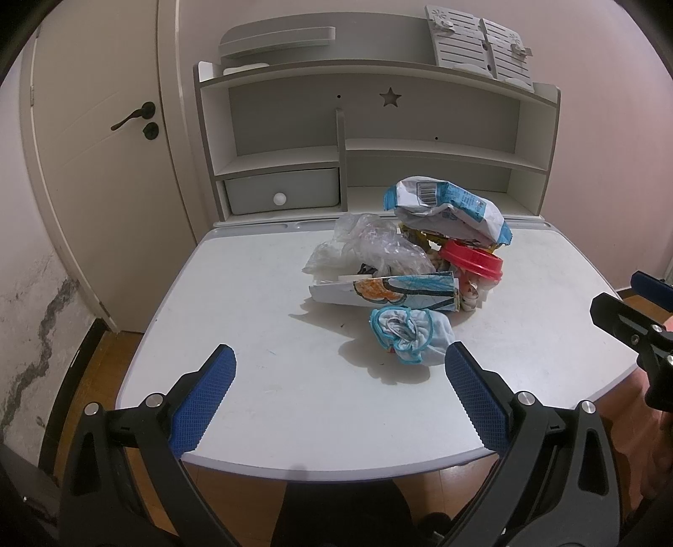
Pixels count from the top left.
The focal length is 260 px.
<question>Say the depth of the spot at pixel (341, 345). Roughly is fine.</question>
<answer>approximately 26 centimetres</answer>
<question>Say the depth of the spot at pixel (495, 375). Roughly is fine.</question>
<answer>approximately 8 centimetres</answer>
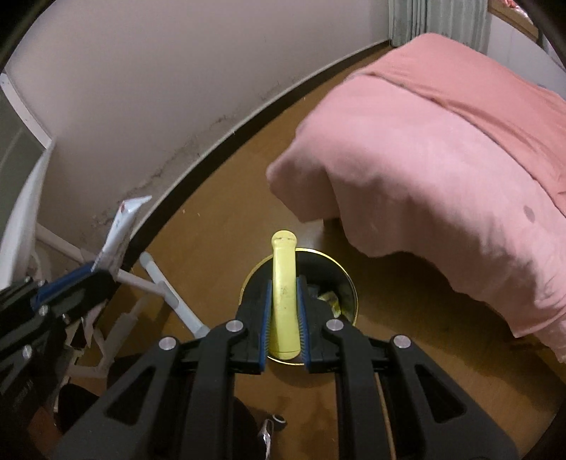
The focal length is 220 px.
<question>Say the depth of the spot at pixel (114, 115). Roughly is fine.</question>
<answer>approximately 48 centimetres</answer>
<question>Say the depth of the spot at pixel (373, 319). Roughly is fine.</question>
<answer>approximately 58 centimetres</answer>
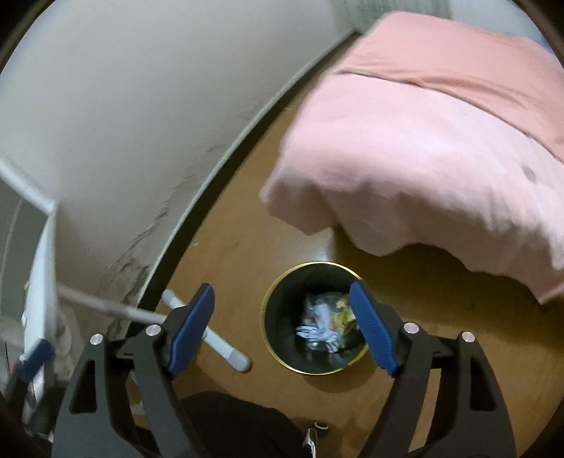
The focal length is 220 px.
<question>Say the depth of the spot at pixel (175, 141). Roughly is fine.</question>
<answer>approximately 75 centimetres</answer>
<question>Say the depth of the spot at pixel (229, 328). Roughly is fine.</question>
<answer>approximately 72 centimetres</answer>
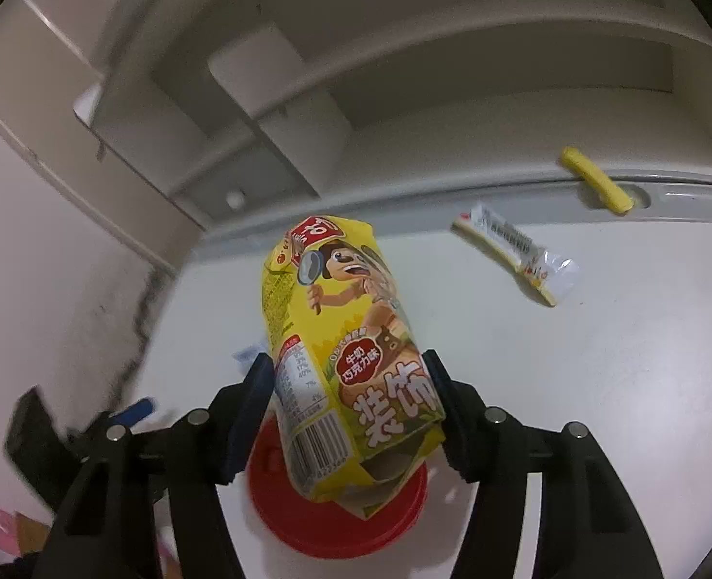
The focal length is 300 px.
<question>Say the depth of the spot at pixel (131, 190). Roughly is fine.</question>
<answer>approximately 104 centimetres</answer>
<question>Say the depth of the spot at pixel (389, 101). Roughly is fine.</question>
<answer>approximately 33 centimetres</answer>
